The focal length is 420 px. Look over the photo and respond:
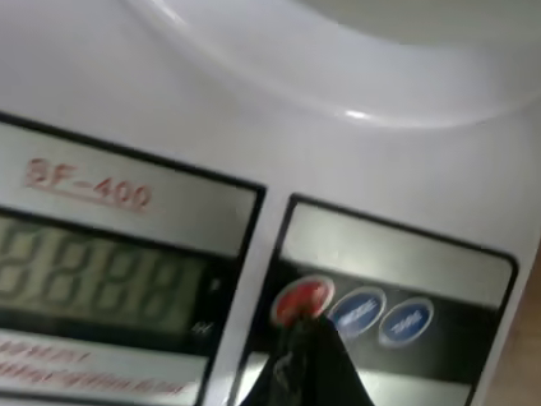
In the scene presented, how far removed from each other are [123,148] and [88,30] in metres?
0.024

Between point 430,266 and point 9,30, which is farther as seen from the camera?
point 430,266

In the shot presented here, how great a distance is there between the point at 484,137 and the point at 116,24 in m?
0.091

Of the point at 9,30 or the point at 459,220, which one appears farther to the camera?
the point at 459,220

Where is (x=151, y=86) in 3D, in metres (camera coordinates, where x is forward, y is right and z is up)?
(0.088, -0.024, 0.024)

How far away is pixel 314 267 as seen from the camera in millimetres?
98

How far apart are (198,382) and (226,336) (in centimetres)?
1.2

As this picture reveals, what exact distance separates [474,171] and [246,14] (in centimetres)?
6.8

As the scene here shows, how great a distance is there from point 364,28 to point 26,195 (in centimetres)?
8.0

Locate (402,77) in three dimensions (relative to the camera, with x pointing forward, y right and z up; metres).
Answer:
(0.097, 0.032, 0.030)

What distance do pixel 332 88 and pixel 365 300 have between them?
52 millimetres

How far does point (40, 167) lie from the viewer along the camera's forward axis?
8.5 cm

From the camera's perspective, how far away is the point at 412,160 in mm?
100

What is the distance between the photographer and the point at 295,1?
0.296 feet

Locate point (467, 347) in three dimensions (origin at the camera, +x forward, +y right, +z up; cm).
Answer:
(10.9, 5.4, -4.0)

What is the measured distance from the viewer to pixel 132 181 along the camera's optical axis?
0.290 ft

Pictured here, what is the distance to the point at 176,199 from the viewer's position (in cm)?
9.0

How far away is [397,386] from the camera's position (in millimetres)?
107

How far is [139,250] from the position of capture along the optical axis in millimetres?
91

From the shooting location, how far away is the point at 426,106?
0.323ft
